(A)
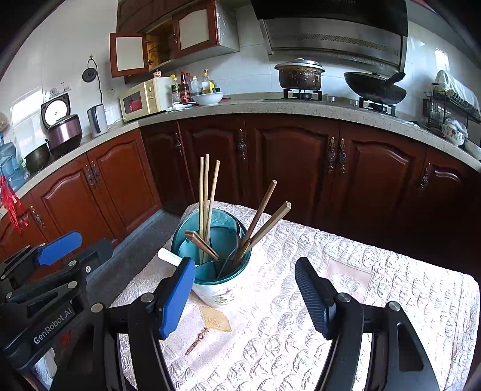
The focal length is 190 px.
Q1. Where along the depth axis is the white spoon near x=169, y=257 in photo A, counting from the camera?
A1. 8.7 in.

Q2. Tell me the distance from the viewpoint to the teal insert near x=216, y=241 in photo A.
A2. 12.5 in.

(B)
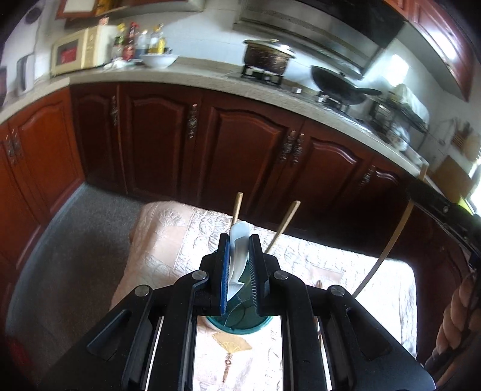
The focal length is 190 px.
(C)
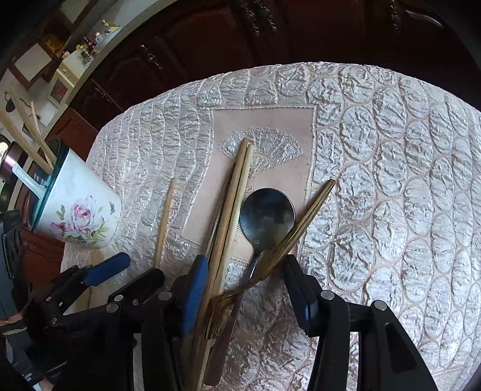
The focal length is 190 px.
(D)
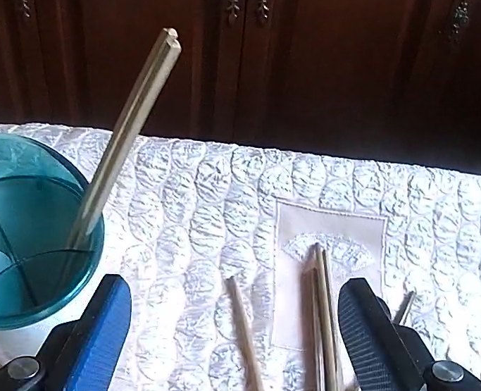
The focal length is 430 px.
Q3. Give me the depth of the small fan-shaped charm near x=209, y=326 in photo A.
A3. 10.9 in.

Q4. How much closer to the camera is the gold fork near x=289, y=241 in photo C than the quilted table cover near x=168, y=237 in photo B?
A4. 9.3 in.

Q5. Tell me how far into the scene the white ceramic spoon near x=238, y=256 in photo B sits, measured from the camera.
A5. 4.7 in.

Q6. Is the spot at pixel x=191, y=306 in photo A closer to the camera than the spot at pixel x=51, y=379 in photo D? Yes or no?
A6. No.

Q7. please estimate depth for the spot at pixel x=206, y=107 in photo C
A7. 6.5 in.

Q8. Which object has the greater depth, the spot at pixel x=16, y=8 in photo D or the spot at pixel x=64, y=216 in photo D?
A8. The spot at pixel x=16, y=8 in photo D.

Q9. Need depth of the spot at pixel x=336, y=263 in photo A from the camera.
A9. 12.7 in.

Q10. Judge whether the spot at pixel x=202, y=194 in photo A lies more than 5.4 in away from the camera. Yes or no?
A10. Yes.

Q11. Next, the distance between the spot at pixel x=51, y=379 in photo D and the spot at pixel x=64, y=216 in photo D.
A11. 7.9 in.

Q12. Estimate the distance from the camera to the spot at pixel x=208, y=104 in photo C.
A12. 6.4 in.

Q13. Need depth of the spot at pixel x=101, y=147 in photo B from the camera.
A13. 31.0 in.

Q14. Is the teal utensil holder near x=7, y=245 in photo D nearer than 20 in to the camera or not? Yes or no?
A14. Yes.

